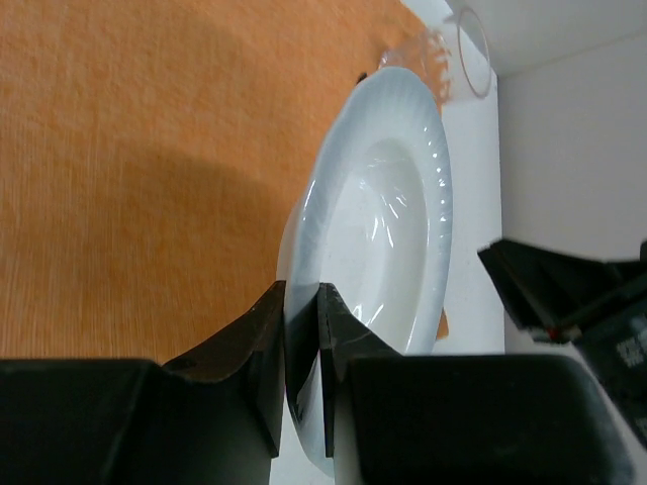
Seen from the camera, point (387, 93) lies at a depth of 0.16 m.
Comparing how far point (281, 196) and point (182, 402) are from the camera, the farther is point (281, 196).
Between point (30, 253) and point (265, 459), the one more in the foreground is point (265, 459).
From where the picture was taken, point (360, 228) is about 0.21 m away.
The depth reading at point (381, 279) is 0.23 m.
